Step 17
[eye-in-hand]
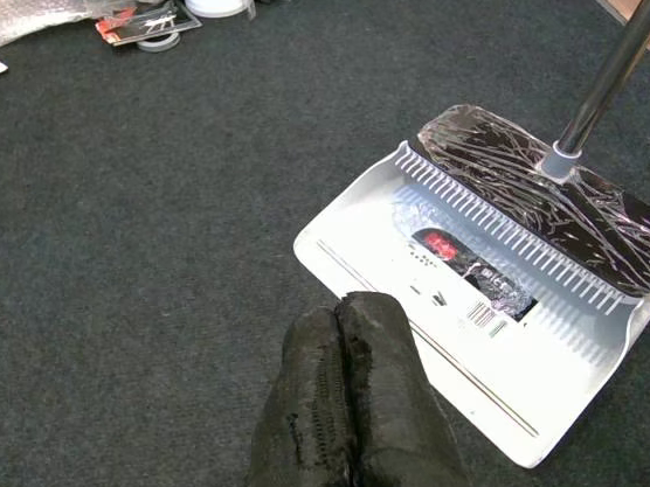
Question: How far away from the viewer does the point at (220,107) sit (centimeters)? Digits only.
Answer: 56.8

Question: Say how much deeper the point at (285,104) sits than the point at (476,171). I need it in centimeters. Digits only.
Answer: 16.2

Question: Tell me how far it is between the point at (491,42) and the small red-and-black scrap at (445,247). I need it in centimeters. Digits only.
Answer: 35.7

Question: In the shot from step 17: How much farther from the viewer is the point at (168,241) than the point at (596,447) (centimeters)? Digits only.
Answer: 10.2

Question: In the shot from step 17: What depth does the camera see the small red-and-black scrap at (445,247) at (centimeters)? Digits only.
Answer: 44.5

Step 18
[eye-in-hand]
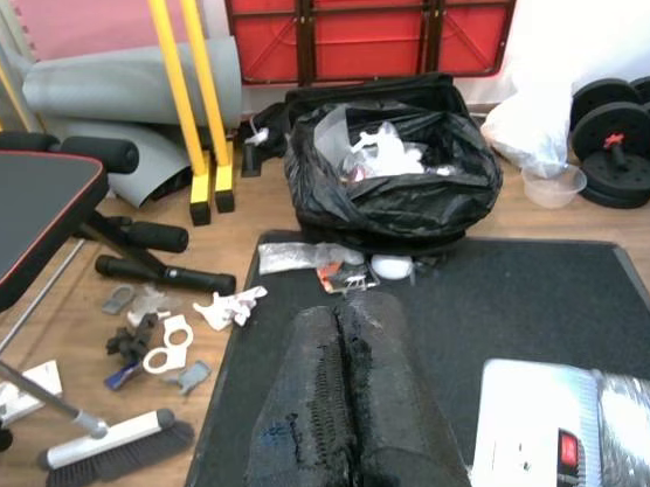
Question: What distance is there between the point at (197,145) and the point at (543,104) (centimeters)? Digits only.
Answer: 100.5

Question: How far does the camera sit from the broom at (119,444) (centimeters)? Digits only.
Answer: 79.9

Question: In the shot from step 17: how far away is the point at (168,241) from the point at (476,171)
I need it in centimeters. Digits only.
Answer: 29.1

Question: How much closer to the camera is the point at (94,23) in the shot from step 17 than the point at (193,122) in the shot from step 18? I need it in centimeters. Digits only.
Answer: 62.5

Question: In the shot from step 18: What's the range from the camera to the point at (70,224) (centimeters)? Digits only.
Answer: 68.3

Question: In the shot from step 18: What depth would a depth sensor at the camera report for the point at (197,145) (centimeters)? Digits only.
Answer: 134.4

